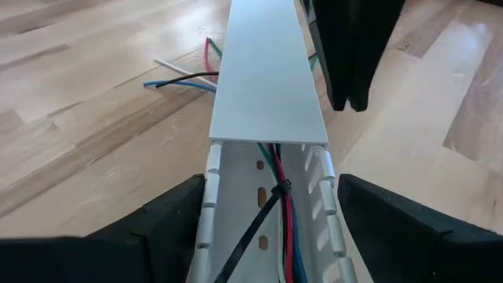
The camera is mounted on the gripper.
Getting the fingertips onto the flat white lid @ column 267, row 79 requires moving 0.3 centimeters to the left, 4.1 centimeters up and 3.7 centimeters forward.
